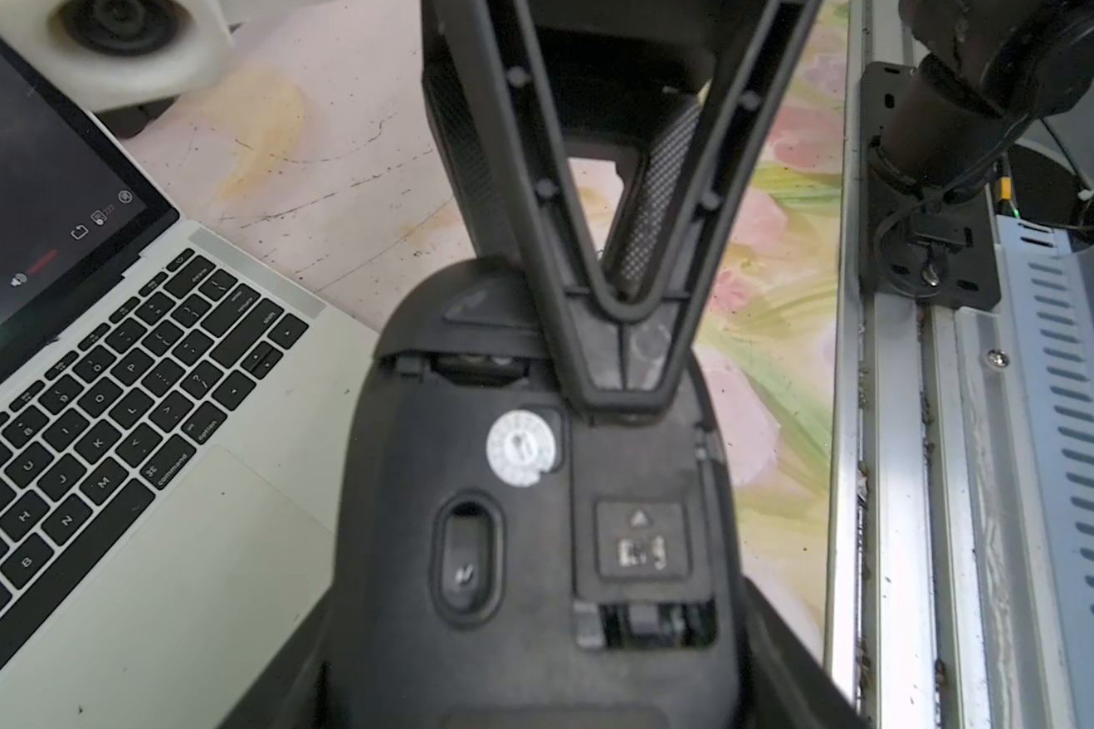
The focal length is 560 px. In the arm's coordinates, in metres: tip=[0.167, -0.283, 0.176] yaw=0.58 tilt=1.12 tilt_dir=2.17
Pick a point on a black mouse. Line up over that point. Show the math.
Black mouse: at (525, 545)
Where the gripper would land: (536, 610)
Offset right in the image ≈ 0.000 m
Offset up in the image ≈ 0.004 m
Image right, in the arm's axes = (cos(yaw), sin(yaw)) = (cos(0.58), sin(0.58)) = (0.836, 0.548)
Image up, in the arm's axes = (-sin(yaw), cos(yaw)) = (-0.548, 0.836)
Move = offset right * image right + offset up * image up = 0.000 * (0.836, 0.548) + 0.004 * (-0.548, 0.836) = (-0.002, 0.003) m
Goal = tip + move = (0.167, -0.283) + (-0.002, 0.003) = (0.165, -0.280) m
Length of the move = sqrt((-0.002)^2 + 0.003^2) = 0.004 m
Lined up to begin with (within 0.02 m)? 0.004 < 0.02, so yes
